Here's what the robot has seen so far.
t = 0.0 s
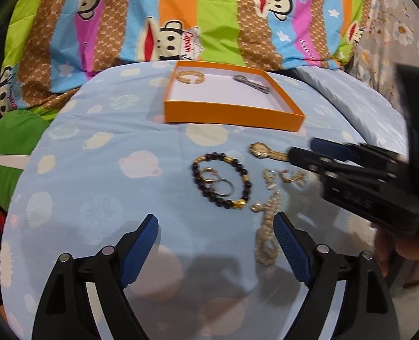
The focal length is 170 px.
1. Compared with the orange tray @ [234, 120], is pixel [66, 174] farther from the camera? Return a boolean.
False
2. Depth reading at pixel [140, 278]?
4 inches
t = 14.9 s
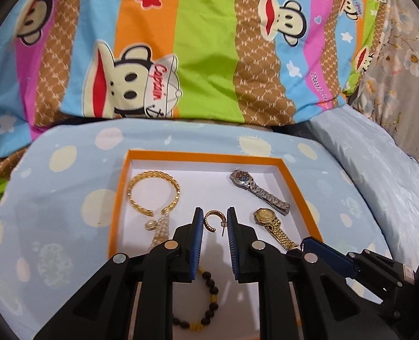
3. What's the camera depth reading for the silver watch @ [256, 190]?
9 inches
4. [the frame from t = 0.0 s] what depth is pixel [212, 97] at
11 inches
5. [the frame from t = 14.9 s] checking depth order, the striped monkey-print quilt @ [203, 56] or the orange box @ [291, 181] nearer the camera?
The orange box
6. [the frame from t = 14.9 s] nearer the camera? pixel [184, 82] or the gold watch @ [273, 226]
The gold watch @ [273, 226]
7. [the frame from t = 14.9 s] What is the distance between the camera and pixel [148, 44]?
11 inches
